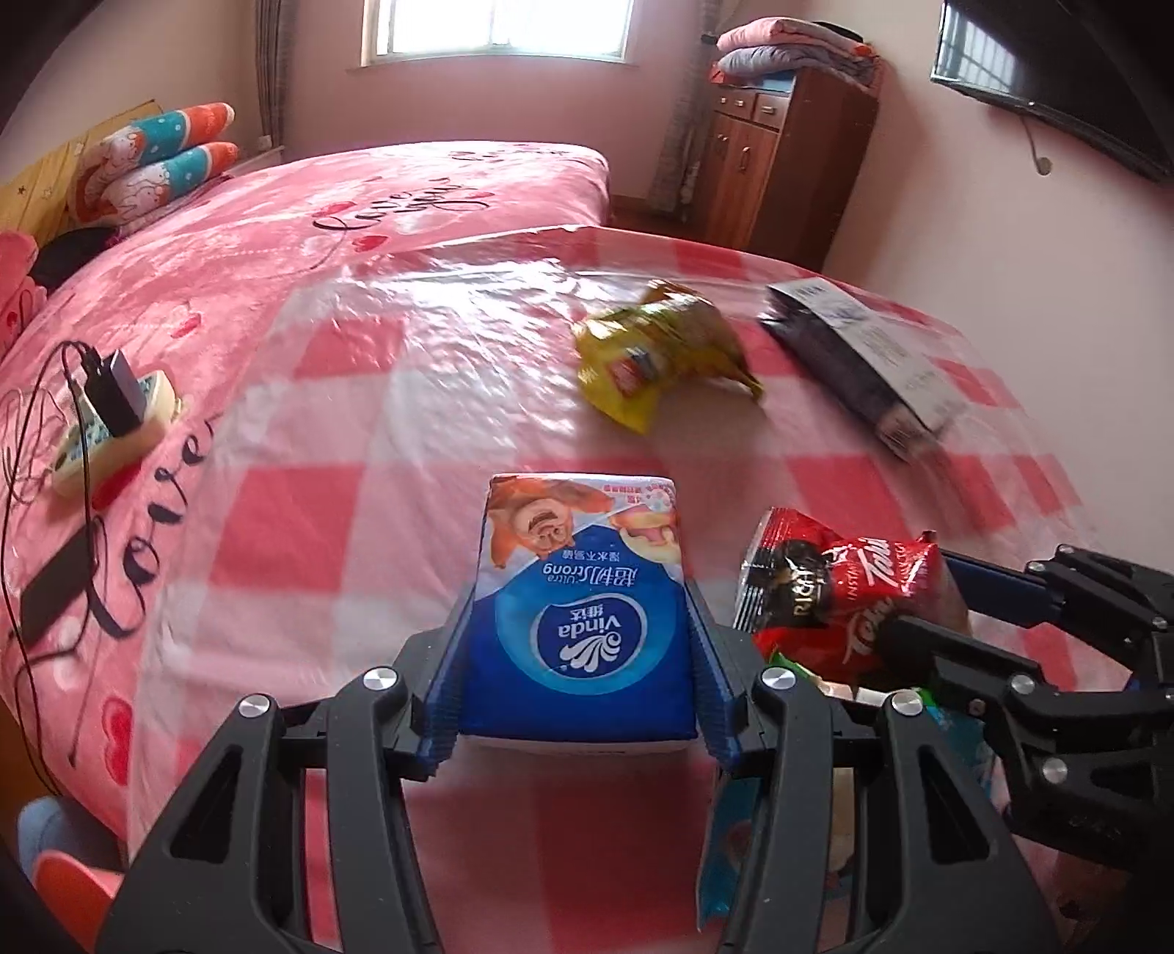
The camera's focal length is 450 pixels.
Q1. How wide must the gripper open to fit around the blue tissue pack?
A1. Approximately 5.1 cm.

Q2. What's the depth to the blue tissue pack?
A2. Approximately 9.6 cm.

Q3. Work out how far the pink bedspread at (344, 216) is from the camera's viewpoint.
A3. Approximately 57.8 cm.

